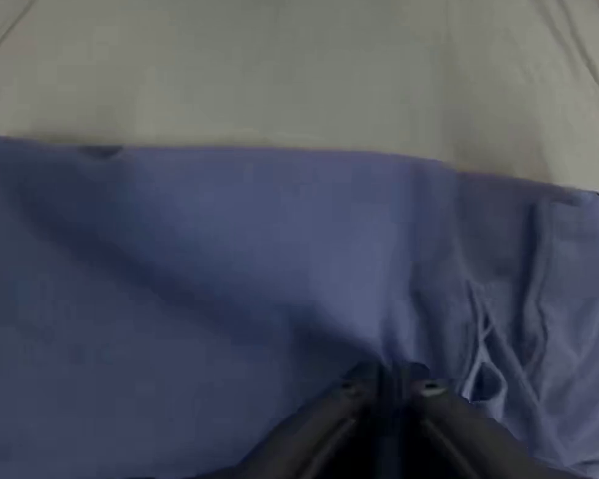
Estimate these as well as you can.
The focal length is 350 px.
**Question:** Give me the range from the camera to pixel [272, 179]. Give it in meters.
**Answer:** Pixel [272, 179] sits about 0.132 m away.

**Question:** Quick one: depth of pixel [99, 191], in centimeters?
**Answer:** Approximately 11.3 cm.

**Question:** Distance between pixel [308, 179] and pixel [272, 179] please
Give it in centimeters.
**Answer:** About 1.4 cm apart.

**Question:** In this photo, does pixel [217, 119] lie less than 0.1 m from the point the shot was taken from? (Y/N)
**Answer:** N

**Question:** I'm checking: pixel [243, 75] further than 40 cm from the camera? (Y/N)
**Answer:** N

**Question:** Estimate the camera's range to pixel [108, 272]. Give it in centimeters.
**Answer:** The depth is 11.0 cm.

